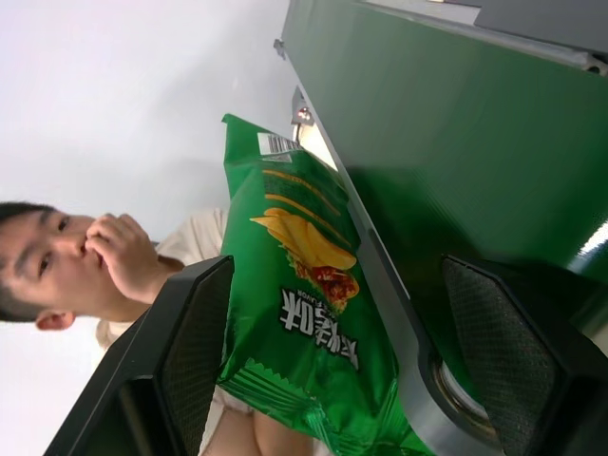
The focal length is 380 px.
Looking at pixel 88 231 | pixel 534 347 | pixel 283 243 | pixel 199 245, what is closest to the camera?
pixel 534 347

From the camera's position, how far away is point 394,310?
125 millimetres

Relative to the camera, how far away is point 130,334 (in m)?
0.068

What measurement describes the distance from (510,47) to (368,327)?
9.2cm

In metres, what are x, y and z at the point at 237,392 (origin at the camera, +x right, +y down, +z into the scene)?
(-0.017, 0.042, 0.097)

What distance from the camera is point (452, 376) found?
9.7 centimetres

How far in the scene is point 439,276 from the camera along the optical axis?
0.112m

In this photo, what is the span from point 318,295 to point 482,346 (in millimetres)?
52

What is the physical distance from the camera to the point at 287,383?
0.307 feet

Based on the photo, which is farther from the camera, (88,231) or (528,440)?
(88,231)

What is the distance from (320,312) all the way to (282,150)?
106 millimetres

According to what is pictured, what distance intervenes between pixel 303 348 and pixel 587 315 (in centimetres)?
6.5

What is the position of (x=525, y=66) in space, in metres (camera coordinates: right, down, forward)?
(0.056, -0.041, 0.092)

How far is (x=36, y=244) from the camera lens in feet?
1.640

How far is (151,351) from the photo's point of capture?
0.206 ft

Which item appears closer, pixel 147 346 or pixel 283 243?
pixel 147 346

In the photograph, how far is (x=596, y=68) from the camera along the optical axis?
0.076 metres

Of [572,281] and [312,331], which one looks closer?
[572,281]

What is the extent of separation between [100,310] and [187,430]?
57.9cm

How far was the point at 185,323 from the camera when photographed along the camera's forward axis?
69mm

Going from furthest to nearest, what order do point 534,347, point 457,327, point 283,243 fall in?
point 283,243 > point 457,327 > point 534,347

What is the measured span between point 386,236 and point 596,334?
0.278 ft

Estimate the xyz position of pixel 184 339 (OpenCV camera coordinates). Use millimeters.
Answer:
(-22, 20, 69)
